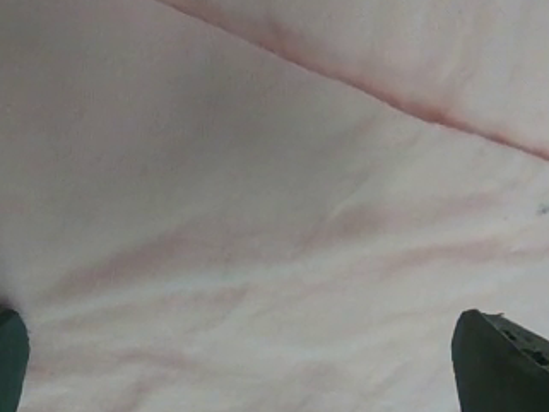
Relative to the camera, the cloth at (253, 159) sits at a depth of 0.153 meters.
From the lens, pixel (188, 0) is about 0.127 meters away.
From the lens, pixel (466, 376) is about 0.138 meters away.
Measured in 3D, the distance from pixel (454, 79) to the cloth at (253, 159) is 0.051 meters.
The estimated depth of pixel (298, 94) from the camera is 0.149 meters.
